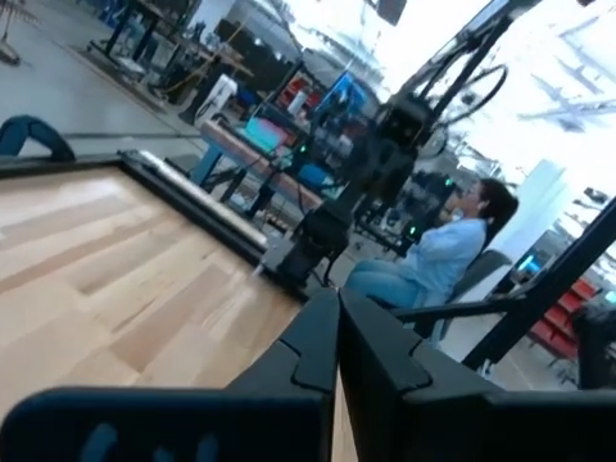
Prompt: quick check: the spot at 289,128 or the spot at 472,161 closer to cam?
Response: The spot at 289,128 is closest.

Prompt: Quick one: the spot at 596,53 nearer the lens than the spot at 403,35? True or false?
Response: True

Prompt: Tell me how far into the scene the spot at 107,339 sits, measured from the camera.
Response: Somewhere near 0.38 m.

